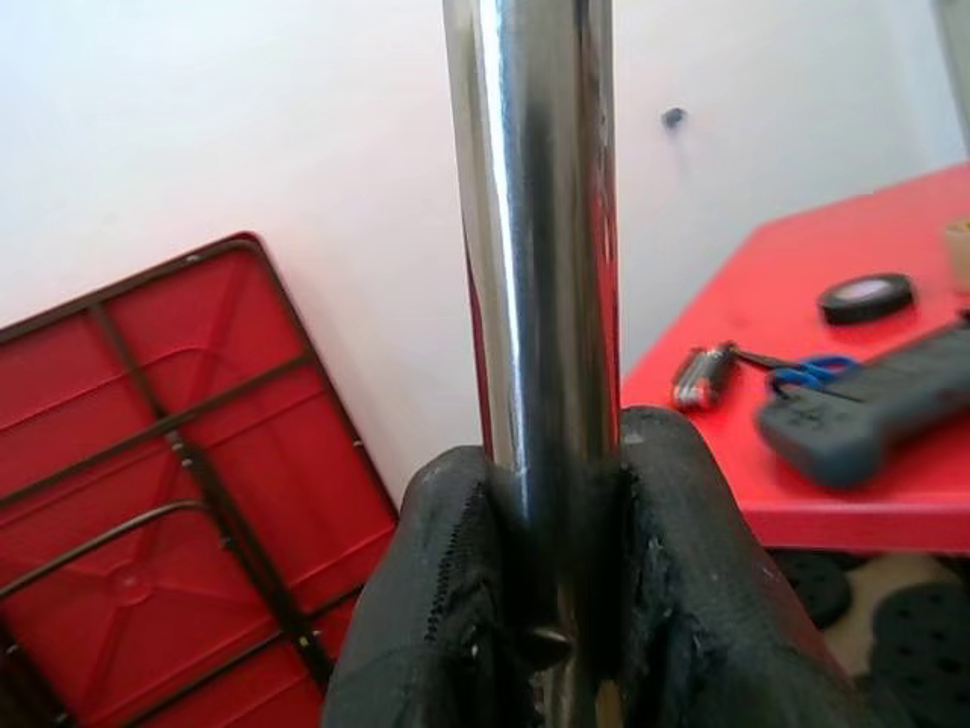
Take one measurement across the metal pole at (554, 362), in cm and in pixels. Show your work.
Physical size ≈ 1.7 cm
Edges: (478, 365), (615, 360)
Size in pixels = sqrt((615 - 478)^2 + (365 - 360)^2) = 137 px
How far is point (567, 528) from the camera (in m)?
0.076
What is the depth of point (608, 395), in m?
0.075
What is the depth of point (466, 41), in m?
0.071
